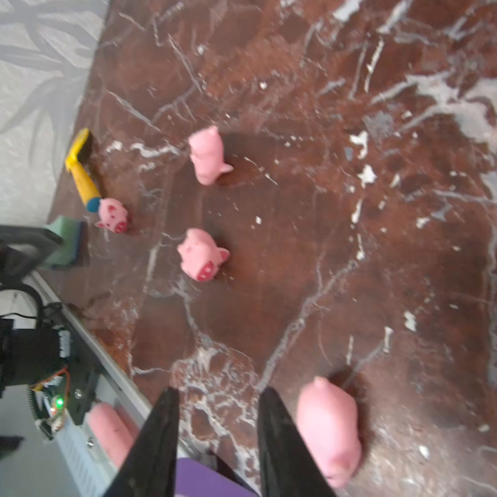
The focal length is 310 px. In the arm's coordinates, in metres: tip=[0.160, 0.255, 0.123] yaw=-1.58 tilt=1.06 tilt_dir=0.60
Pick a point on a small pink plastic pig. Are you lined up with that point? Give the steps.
Small pink plastic pig: pixel (327, 406)
Spot straight below the gripper: (361, 371)
Error right in the picture ≈ -0.010 m
Error up in the picture ≈ -0.014 m
Picture right, in the arm's axes = (cos(yaw), sin(yaw)) = (cos(-1.58), sin(-1.58)) = (-0.009, -1.000)
Picture up, in the arm's axes = (-sin(yaw), cos(yaw)) = (1.000, -0.009)
Move = error right × picture right + error up × picture up = -0.010 × (-0.009, -1.000) + (-0.014) × (1.000, -0.009) = (-0.014, 0.010) m
Target = tip + move = (0.160, 0.255) + (-0.014, 0.010) = (0.146, 0.265) m
Distance to move = √((-0.014)² + 0.010²) = 0.017 m
Lined up (within 0.02 m)? 0.017 < 0.02, so yes
